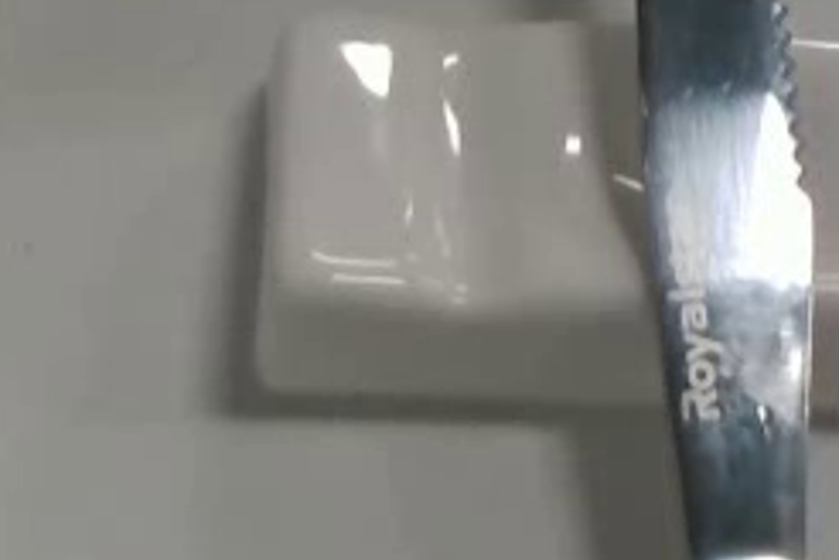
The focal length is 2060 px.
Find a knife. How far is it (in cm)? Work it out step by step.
Position in the image: (724, 179)
Edge pixels: (668, 360), (807, 347)
Span in pixels = sqrt((807 - 668)**2 + (360 - 347)**2) = 140 px
Actual span ~ 1.5 cm
Depth = focal length * actual span / span in pixels = 2060 * 1.5 / 140 = 22.1 cm
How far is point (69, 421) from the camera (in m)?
0.240
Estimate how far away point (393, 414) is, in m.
0.242
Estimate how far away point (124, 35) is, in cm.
26.1
